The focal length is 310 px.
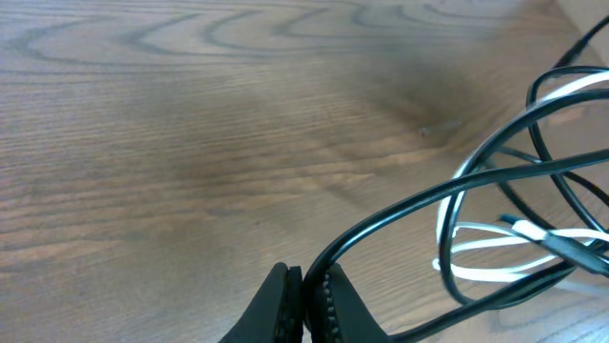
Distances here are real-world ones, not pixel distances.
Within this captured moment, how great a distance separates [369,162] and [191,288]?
252mm

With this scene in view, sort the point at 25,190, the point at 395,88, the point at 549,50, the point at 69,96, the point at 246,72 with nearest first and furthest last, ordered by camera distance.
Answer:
the point at 25,190 < the point at 69,96 < the point at 246,72 < the point at 395,88 < the point at 549,50

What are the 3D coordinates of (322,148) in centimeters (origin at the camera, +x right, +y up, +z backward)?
(1.9, 3.0, -39.2)

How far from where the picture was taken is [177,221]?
31.4 centimetres

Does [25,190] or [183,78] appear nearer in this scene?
[25,190]

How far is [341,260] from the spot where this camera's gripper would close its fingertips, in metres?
0.26

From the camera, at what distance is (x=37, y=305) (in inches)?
10.20

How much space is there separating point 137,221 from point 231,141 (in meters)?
0.13

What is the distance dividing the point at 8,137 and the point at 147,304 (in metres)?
0.22

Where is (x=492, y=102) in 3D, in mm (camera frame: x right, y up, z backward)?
(309, 115, -511)

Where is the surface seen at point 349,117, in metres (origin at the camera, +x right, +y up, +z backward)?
(0.058, 0.073, -0.421)

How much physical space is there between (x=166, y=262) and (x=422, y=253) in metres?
0.28

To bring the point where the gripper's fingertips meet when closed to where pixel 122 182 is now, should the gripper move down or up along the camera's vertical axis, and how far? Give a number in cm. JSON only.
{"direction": "up", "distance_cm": 2.3}

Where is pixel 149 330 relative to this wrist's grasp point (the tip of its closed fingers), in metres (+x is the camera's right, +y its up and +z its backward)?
(-0.139, -0.107, -0.178)

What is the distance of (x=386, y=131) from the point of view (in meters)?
0.43

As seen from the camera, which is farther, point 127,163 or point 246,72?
point 246,72

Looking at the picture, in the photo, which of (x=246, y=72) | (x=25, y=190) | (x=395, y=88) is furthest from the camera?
(x=395, y=88)

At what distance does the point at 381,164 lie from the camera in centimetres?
40.5

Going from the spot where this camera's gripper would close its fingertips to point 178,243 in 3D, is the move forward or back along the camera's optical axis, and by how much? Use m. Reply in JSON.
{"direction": "forward", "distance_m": 0.211}

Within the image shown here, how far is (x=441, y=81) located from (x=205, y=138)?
14.91 inches

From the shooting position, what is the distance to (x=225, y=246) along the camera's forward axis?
1.040ft

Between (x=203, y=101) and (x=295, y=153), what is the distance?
0.421 feet

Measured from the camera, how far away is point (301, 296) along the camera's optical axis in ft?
0.27

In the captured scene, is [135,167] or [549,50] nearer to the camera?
[135,167]

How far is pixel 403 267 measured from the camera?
14.14 inches

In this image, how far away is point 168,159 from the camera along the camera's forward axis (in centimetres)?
33.6

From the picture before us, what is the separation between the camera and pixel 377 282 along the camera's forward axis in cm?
34.4
